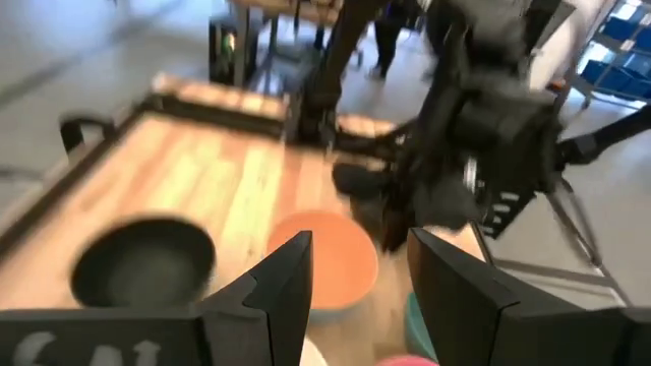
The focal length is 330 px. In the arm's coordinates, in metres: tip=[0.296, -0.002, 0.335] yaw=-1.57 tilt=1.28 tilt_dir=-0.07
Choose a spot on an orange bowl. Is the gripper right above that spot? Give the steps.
Orange bowl: at (344, 252)
Going straight down, the gripper lands: below the picture
Gap right in the picture: about 0.078 m
Gap up in the picture: about 0.248 m
Picture right, in the arm's axes = (cos(yaw), sin(yaw)) = (cos(-1.57), sin(-1.57)) = (0.001, -1.000)
Picture up, in the arm's axes = (-sin(yaw), cos(yaw)) = (1.000, 0.001)
Move = gap right * picture right + gap up * picture up = 0.078 * (0.001, -1.000) + 0.248 * (1.000, 0.001) = (0.248, -0.078) m
New position = tip + move = (0.296, -0.002) + (0.248, -0.078) = (0.544, -0.080) m
Length of the move = sqrt(0.248^2 + (-0.078)^2) = 0.260 m
Lined up (within 0.02 m)? 0.260 >= 0.02, so no
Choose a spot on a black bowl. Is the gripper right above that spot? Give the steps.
Black bowl: at (143, 268)
Going straight down, the gripper lands: below the picture
Gap right in the picture: about -0.184 m
Gap up in the picture: about 0.200 m
Picture right, in the arm's axes = (cos(yaw), sin(yaw)) = (cos(-1.57), sin(-1.57)) = (0.001, -1.000)
Picture up, in the arm's axes = (-sin(yaw), cos(yaw)) = (1.000, 0.001)
Move = gap right * picture right + gap up * picture up = -0.184 * (0.001, -1.000) + 0.200 * (1.000, 0.001) = (0.200, 0.184) m
New position = tip + move = (0.296, -0.002) + (0.200, 0.184) = (0.496, 0.182) m
Length of the move = sqrt(0.200^2 + 0.184^2) = 0.272 m
Lined up (within 0.02 m)? 0.272 >= 0.02, so no
